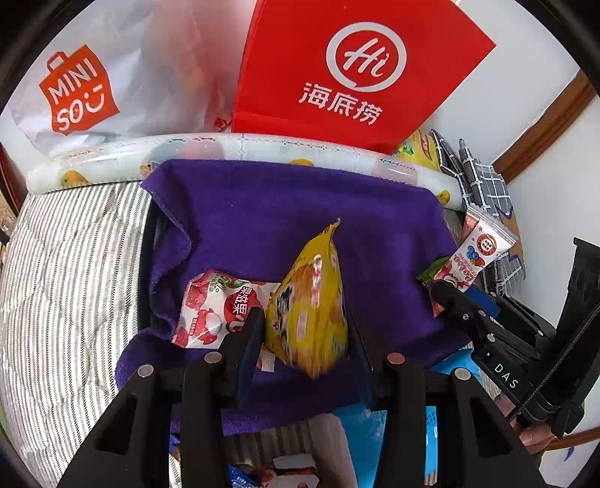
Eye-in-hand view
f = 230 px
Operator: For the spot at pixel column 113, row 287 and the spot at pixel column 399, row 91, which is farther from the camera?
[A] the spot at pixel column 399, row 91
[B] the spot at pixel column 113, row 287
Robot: A
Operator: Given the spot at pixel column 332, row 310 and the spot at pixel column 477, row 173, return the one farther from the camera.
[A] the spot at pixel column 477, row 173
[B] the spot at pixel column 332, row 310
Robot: A
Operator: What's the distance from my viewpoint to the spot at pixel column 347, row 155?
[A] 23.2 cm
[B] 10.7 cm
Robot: A
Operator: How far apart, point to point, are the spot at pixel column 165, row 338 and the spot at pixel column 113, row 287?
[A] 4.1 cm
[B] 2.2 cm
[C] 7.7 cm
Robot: C
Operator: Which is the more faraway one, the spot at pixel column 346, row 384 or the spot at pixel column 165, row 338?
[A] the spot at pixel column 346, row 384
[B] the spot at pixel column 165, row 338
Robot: A
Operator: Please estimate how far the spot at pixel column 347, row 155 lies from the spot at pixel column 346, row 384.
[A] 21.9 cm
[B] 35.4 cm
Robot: A
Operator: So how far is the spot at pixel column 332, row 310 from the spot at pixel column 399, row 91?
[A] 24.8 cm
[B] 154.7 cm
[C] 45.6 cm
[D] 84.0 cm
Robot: A
